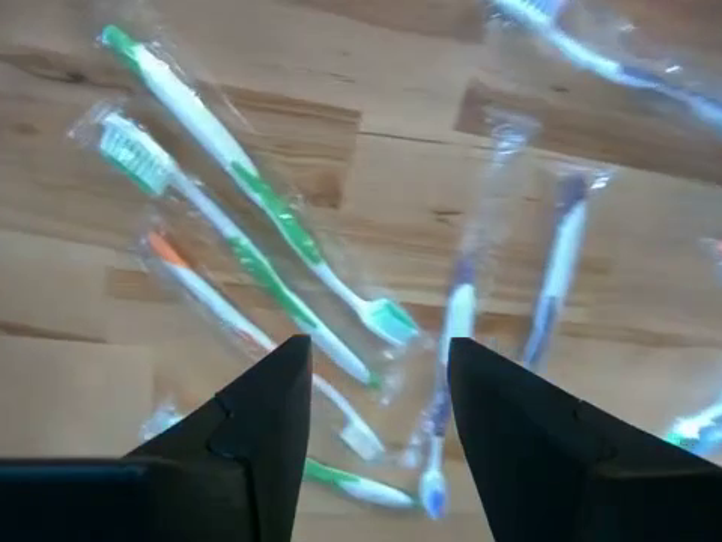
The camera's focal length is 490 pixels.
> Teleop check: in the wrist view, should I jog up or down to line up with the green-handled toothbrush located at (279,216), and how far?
up: 8 mm
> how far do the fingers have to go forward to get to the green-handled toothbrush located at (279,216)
105 mm
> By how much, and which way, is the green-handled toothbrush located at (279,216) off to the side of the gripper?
left: 34 mm
